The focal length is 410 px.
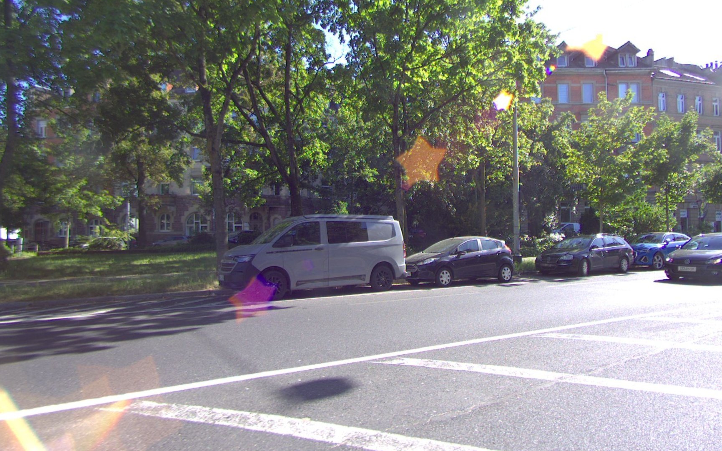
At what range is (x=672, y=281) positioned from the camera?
38.3 ft

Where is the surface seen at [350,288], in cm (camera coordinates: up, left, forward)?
(-165, 28, 1118)

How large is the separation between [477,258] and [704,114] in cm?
4461

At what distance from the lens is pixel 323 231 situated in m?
10.4

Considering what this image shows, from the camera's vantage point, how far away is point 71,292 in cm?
975

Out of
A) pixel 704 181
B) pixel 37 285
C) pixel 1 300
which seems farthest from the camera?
pixel 704 181

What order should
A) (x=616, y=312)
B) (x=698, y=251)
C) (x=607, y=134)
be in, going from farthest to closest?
(x=607, y=134) > (x=698, y=251) > (x=616, y=312)

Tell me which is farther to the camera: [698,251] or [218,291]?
[698,251]

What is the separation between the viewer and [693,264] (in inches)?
510

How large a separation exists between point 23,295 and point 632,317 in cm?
1246

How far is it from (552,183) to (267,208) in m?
29.4

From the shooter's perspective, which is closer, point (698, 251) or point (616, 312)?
point (616, 312)

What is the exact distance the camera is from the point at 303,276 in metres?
9.94

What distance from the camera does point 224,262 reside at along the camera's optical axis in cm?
989

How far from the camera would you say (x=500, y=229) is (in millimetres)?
26117

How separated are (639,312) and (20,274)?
1601cm

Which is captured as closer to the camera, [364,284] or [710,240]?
[364,284]

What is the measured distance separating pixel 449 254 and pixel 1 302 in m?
11.2

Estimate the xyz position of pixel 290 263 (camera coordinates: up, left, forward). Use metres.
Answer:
(-0.87, 1.69, 9.75)

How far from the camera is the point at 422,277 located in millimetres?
11984

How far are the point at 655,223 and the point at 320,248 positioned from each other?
2655 cm

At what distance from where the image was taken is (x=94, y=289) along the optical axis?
33.0 feet

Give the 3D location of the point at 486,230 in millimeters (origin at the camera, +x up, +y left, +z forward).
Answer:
(-304, -7974, 26228)
